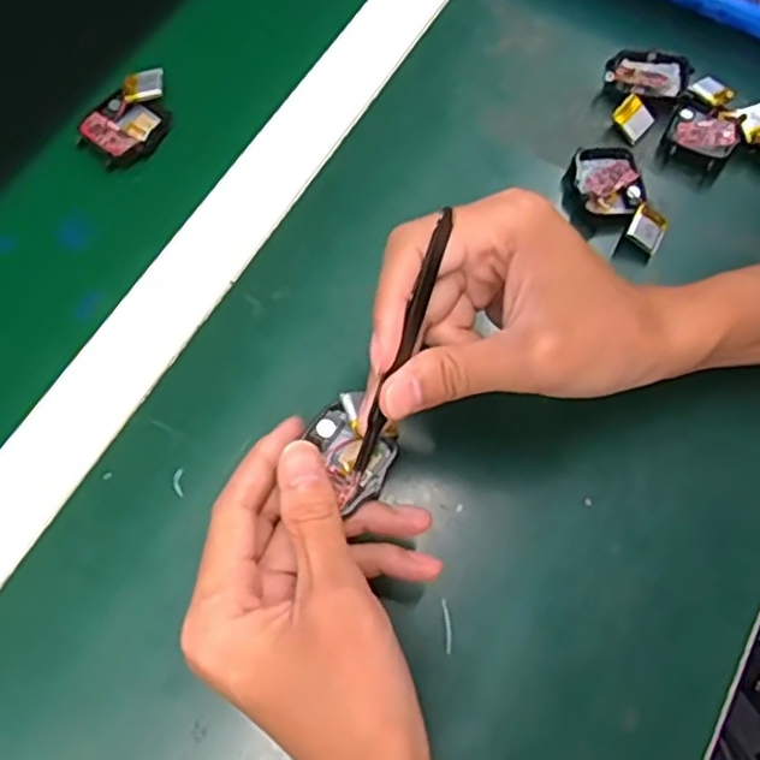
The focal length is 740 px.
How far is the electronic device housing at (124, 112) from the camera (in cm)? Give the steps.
Opposite edges: (79, 145), (161, 67)
True size across the view ≈ 6.3 cm
Size in the image = √((161 - 79)² + (145 - 67)²) = 113 px
Depth = focal length · true size / size in the image = 740 · 6.3 / 113 = 41.3 cm
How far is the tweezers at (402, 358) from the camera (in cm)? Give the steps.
Opposite edges: (452, 210), (357, 476)
True size across the view ≈ 10.9 cm
Size in the image = √((452 - 357)² + (476 - 210)²) = 282 px
Depth = focal length · true size / size in the image = 740 · 10.9 / 282 = 28.6 cm
